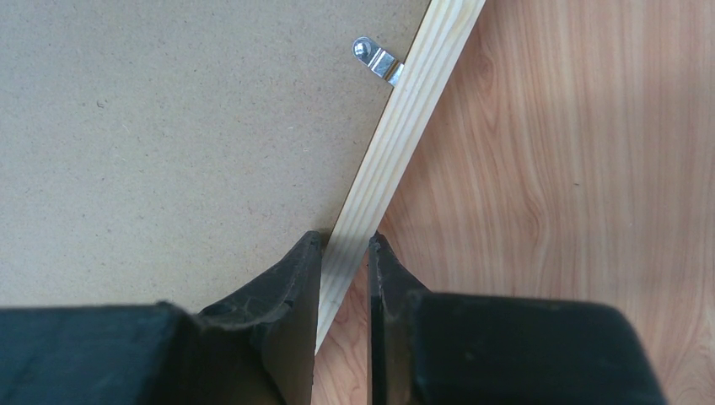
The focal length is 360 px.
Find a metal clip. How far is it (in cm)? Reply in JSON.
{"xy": [368, 51], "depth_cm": 12.4}
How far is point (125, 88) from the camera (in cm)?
14.5
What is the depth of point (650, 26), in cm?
11.3
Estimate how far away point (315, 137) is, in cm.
13.8
